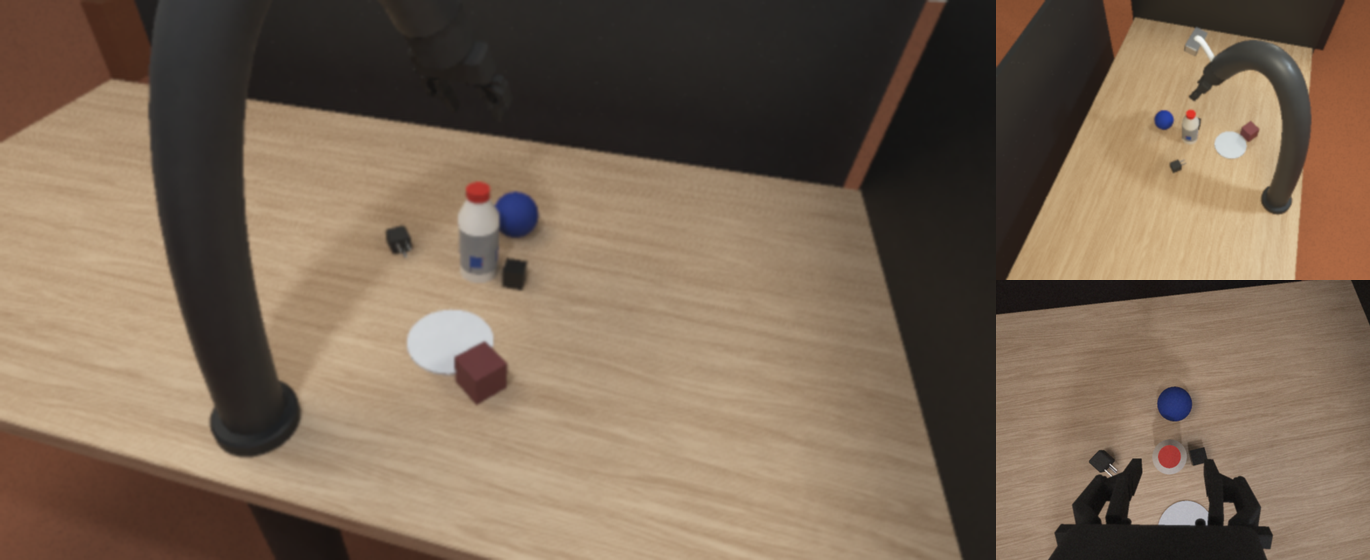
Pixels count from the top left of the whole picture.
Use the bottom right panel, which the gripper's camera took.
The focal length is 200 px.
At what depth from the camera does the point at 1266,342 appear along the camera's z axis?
45.3cm

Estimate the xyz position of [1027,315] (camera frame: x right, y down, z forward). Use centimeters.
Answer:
(-33.7, -22.8, 43.0)

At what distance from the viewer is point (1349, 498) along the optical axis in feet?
1.309

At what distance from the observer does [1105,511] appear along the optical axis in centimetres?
36.9

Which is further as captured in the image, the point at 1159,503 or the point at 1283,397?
the point at 1283,397

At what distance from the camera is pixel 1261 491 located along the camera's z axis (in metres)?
0.391

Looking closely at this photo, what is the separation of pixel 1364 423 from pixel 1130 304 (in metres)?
0.588

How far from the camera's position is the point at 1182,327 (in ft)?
1.466

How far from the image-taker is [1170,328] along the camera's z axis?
0.445 metres

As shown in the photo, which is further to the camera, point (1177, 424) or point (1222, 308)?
point (1222, 308)

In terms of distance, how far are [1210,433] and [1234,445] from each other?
0.179 ft

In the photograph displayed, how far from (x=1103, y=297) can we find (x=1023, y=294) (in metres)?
0.207

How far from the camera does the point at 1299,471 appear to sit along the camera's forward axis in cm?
40.3

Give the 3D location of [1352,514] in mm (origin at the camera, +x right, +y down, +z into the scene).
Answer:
(339, 188, 394)

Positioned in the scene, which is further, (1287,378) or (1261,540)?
(1287,378)

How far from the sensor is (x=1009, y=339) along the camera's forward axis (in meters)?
0.418

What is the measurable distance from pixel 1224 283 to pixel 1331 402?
19.41 inches
